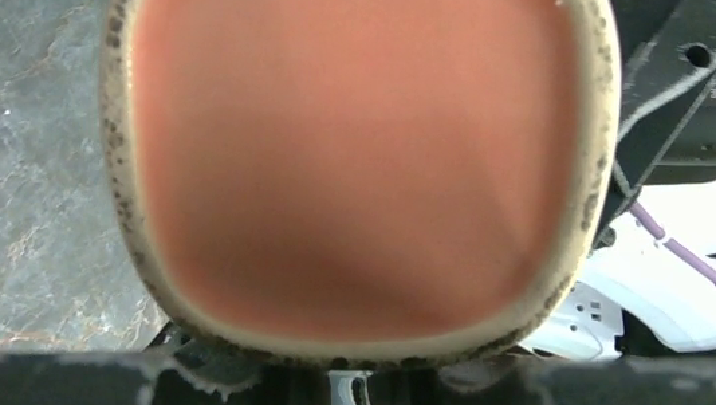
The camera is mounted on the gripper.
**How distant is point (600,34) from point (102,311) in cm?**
Best guess: 40.8 centimeters.

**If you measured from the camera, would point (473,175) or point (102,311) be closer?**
Point (473,175) is in front.

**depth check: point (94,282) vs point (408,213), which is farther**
Point (94,282) is deeper.

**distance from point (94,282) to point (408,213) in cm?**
Roughly 38.3 centimeters.

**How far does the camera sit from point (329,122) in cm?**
Estimated at 6.6 centimeters.

